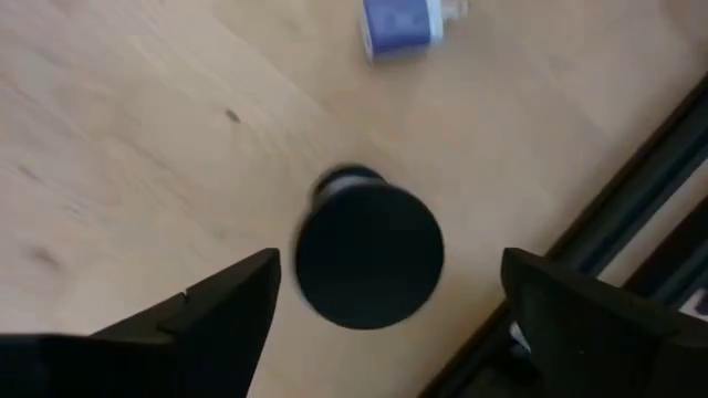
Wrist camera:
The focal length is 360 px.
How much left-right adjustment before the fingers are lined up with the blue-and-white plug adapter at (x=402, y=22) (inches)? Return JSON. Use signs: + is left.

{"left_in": -0.4}

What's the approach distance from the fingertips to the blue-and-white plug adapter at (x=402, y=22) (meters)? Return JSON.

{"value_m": 0.091}

